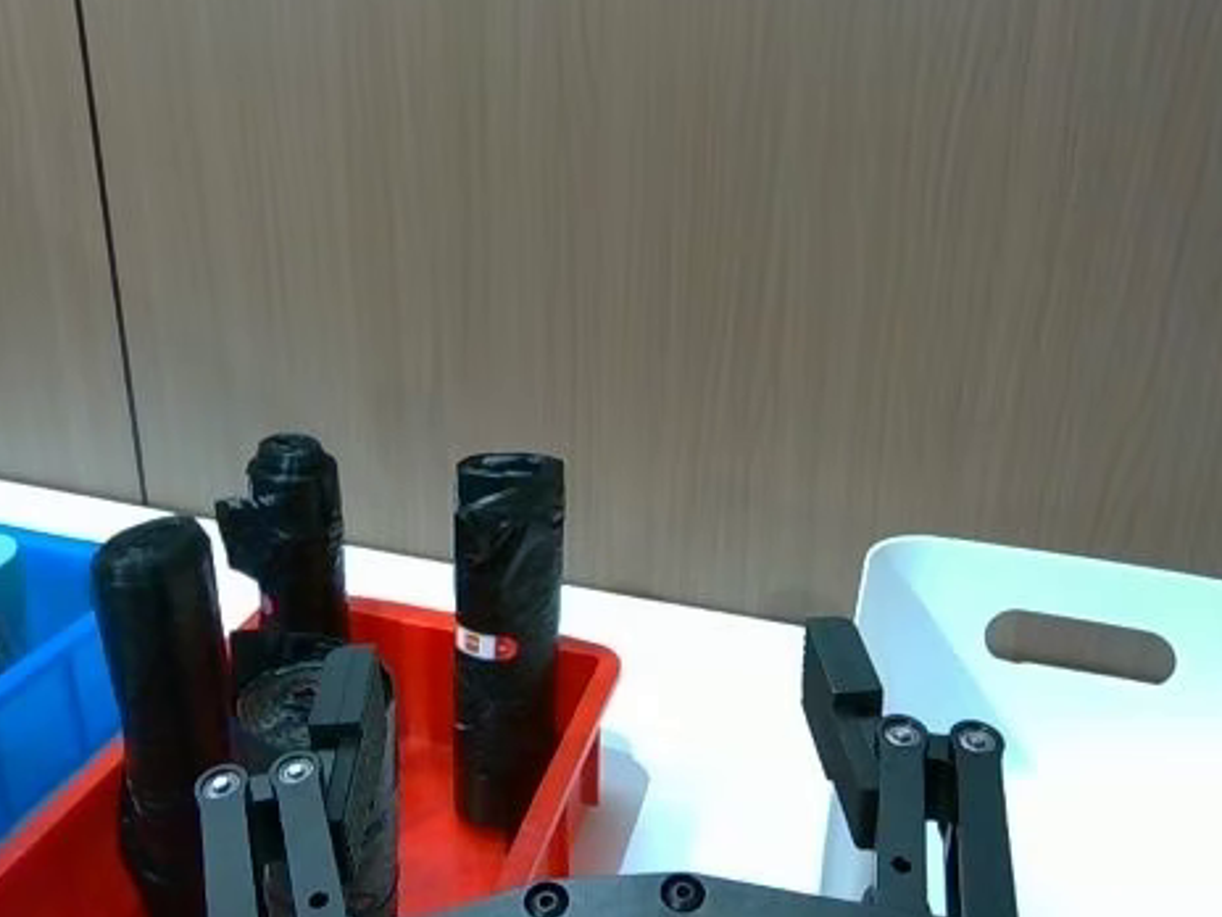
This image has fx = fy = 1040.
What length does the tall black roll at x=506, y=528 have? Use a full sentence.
The longest visible dimension of the tall black roll at x=506, y=528 is 16.3 centimetres.
